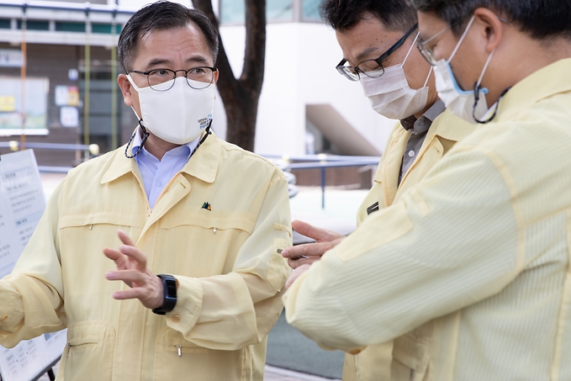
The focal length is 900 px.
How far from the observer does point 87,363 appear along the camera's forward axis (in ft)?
7.82

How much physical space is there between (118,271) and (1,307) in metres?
0.43

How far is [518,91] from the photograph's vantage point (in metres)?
1.56

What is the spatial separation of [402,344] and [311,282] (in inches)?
9.9

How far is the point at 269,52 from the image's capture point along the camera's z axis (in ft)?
70.1

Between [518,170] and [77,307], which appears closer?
[518,170]

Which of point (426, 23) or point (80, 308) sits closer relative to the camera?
point (426, 23)

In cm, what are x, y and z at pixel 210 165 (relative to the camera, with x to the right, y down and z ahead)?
(-21, -7, 255)

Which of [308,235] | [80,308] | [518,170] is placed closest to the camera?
[518,170]

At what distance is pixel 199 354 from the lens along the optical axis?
2390mm

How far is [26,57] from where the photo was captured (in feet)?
74.4

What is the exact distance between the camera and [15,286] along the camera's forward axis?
2372 mm

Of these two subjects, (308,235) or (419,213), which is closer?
(419,213)

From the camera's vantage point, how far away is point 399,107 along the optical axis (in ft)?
7.76

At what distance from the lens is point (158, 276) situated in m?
2.18

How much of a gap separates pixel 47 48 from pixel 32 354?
66.7ft

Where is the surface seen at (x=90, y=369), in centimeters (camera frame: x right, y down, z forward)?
(-51, 47, 238)

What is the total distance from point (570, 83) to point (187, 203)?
3.97 ft

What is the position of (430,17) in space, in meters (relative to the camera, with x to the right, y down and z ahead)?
(0.26, -0.31, 1.64)

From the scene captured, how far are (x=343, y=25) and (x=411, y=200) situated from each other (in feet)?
3.29

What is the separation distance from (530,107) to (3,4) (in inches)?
468

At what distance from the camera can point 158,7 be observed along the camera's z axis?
8.66 ft

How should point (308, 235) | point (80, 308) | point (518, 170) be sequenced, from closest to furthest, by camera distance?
point (518, 170), point (308, 235), point (80, 308)
